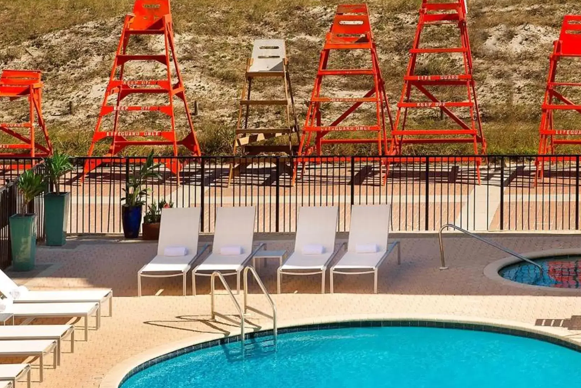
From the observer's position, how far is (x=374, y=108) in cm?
3300

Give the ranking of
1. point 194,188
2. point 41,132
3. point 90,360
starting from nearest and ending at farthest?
point 90,360
point 194,188
point 41,132

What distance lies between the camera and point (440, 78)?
2611 centimetres

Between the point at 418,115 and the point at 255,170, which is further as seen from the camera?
the point at 418,115

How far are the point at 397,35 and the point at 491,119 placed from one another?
5.30m

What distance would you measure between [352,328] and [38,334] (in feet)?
12.6

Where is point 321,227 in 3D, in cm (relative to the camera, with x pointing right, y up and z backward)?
(42, -44, -1946)

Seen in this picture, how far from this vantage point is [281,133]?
86.9 feet

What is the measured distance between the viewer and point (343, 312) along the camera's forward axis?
58.1 ft

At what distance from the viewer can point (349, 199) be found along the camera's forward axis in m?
23.7

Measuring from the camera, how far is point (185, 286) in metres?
18.8

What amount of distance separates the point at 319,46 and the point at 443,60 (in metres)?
3.06

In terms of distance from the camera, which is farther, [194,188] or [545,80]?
[545,80]

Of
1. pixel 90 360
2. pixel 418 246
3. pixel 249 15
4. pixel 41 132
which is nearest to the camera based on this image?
pixel 90 360

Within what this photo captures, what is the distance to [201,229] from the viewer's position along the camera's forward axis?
21.7m

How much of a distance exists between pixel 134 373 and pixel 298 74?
759 inches

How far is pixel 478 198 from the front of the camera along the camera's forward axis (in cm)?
2374

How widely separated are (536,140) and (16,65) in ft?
43.2

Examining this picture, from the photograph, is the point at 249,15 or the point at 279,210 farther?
the point at 249,15

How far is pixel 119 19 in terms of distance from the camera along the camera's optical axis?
37.3 meters

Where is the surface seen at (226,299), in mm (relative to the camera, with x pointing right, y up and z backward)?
(-807, -1319, -18424)

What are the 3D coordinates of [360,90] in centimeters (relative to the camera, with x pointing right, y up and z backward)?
(161, 238, -3360)

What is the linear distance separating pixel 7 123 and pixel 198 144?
254 inches
